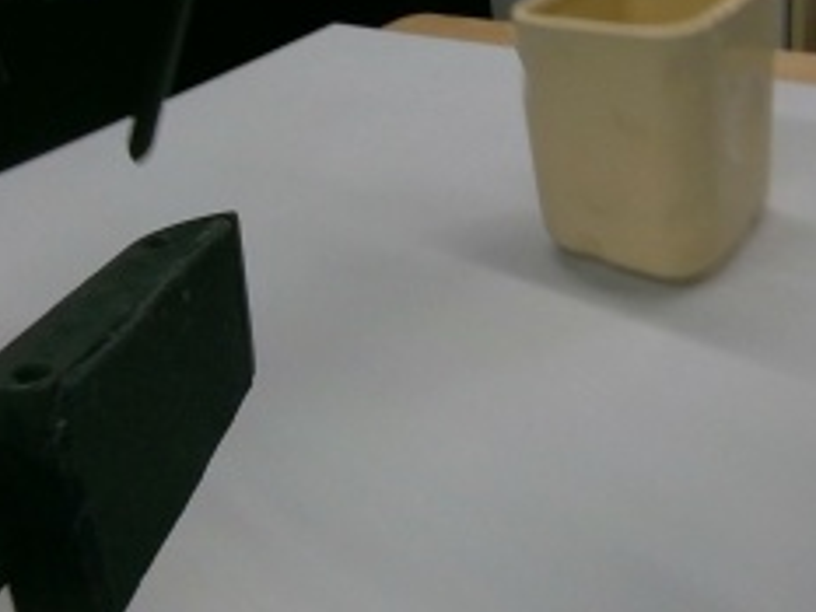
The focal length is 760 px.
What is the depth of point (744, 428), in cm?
24.2
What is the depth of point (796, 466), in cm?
22.6
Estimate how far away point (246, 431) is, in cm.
27.5
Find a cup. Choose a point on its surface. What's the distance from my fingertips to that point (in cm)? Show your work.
Where the fingertips would meet: at (566, 243), depth ≈ 11.2 cm
Cup: at (646, 33), depth ≈ 25.1 cm
Ahead = object depth - fingertip depth = 25.1 - 11.2 = 13.9 cm
Right of the fingertips ≈ 3.7 cm
Down from the fingertips ≈ -6.1 cm
Total distance = √(ahead² + right² + down²) = √(13.9² + 3.7² + (-6.1)²) = 15.6 cm
